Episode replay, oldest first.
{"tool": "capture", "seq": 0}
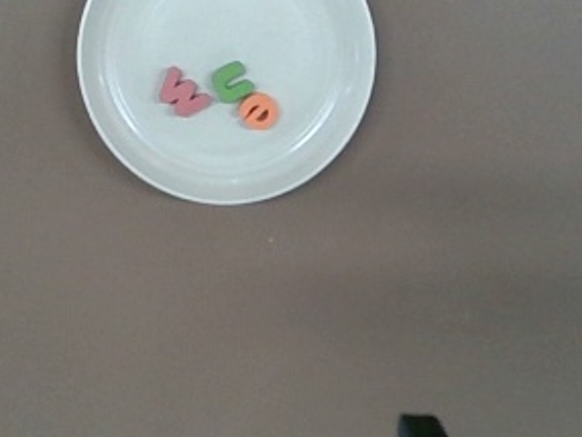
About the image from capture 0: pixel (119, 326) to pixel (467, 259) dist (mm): 262
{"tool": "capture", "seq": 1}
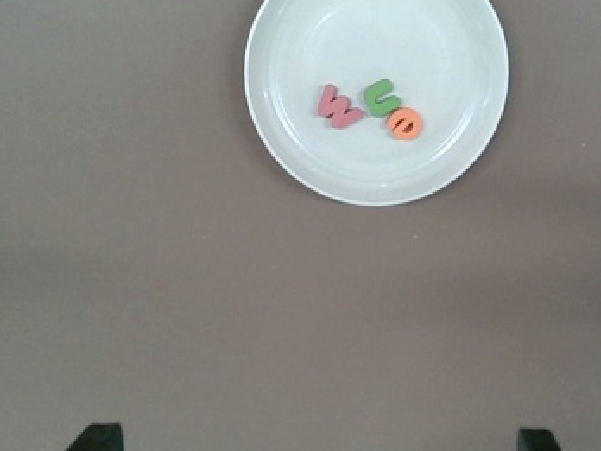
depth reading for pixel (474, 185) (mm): 537
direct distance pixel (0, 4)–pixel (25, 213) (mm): 165
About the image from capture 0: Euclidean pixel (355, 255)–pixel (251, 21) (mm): 187
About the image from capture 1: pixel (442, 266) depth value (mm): 558
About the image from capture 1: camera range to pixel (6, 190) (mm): 567
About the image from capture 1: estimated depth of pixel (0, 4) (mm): 523
